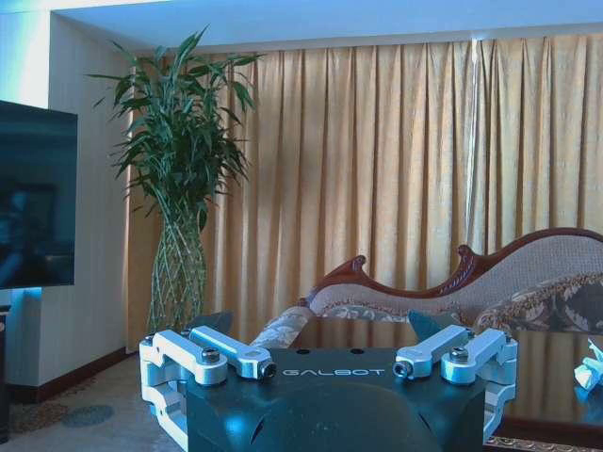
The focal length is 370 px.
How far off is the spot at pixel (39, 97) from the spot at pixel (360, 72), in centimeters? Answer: 203 centimeters.
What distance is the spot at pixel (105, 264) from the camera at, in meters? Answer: 2.64 meters.
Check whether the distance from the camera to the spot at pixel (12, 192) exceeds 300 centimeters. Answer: No.
